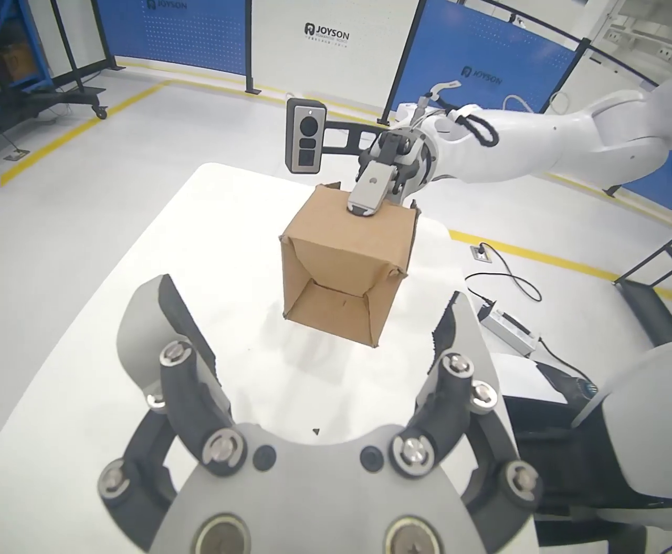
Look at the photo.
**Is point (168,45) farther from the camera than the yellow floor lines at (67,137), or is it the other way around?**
Point (168,45)

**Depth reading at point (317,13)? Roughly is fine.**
203 cm

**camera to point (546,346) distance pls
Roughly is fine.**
120 cm

